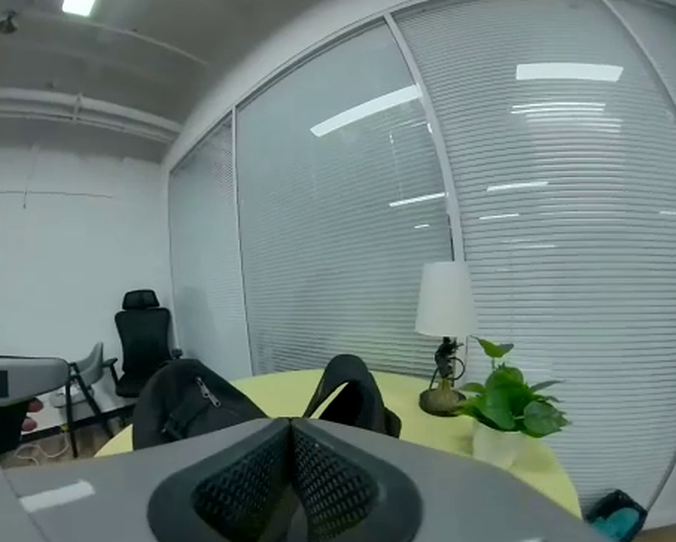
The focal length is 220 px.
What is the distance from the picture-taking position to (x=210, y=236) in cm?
142.9

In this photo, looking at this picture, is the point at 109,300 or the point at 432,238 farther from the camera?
the point at 109,300

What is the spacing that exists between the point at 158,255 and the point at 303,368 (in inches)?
72.98

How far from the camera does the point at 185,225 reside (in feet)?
5.32

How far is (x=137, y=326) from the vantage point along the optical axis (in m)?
1.46

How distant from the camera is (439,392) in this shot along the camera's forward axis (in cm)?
54.8

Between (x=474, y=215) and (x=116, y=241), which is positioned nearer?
(x=474, y=215)

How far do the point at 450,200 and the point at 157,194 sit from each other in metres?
2.54

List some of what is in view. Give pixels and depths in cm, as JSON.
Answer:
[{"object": "table", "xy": [411, 402], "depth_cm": 58.6}, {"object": "backpack", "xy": [180, 402], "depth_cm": 22.1}]

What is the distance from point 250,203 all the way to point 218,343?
0.98 meters

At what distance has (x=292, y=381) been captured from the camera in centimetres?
78.0

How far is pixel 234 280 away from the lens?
1284mm

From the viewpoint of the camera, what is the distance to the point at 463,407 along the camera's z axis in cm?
34.8

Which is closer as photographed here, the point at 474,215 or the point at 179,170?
the point at 474,215

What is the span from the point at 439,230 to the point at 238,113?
149.5 cm

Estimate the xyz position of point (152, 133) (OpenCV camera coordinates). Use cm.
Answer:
(-170.9, -143.3, 159.1)

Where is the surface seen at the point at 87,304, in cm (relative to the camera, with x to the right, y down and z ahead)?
(-210.2, 21.7, 117.7)

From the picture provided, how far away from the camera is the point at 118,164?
1.53m
